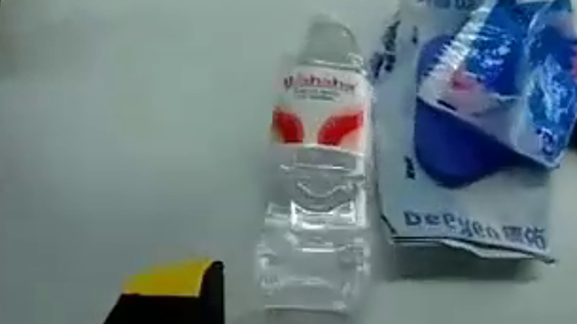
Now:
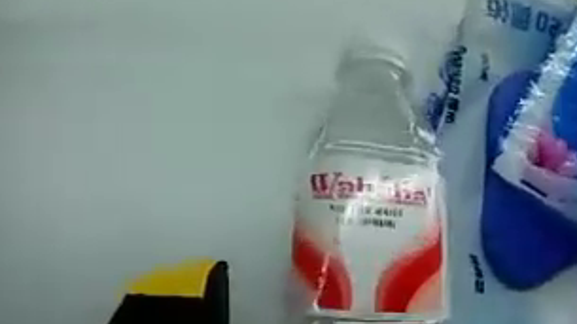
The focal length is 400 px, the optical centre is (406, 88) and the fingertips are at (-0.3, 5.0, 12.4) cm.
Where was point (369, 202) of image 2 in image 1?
[317, 87]
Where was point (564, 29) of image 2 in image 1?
[478, 5]
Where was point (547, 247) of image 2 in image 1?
[466, 153]
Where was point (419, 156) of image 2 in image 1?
[353, 68]
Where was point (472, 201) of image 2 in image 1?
[405, 120]
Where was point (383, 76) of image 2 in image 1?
[335, 34]
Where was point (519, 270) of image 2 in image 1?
[444, 168]
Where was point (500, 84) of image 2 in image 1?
[426, 44]
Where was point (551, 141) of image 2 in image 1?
[464, 75]
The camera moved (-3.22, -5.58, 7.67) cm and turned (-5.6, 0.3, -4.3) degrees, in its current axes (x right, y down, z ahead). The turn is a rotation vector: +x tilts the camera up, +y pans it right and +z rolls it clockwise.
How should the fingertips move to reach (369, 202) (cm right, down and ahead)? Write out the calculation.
Match in image 1: (317, 87)
Lens distortion: small
Without the rotation = (317, 87) rotated by (5.6, -0.3, 4.3) degrees = (316, 41)
Parallax in y = 41 − 202 = -161 px
Pixels from centre = 41 − 88 = -47 px
Depth = (focal length × move down − pixels from centre × move ahead) ÷ parallax = (400 × (-5.58) − (-47) × 7.67) ÷ (-161) = (-2232 − (-360.49)) ÷ (-161) = -1871.51 ÷ (-161) = 11.6 cm
Right of the camera = (x − centre x) × depth ÷ focal length = (369 − 406) × 11.6 ÷ 400 = -1.1 cm
Down from the camera = (y − centre y) × depth ÷ focal length = (202 − 88) × 11.6 ÷ 400 = 3.3 cm
From the fingertips = (right, down, depth) − fingertips = (-1.1, 3.3, 11.6) − (-0.3, 5.0, 12.4) = (-0.8, -1.7, -0.8) cm
Is that point where the fingertips would close? maybe
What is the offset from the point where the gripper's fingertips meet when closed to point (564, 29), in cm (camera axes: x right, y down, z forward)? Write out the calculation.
Match in image 1: (478, 5)
Lens distortion: too large to triangulate
Estimated depth ≈ 22.2 cm
Right of the camera ≈ 9.4 cm
Down from the camera ≈ -3.5 cm
From the fingertips = (right, down, depth) − fingertips = (9.4, -3.5, 22.2) − (-0.3, 5.0, 12.4) = (9.7, -8.5, 9.8) cm
Is that point where the fingertips would close? no
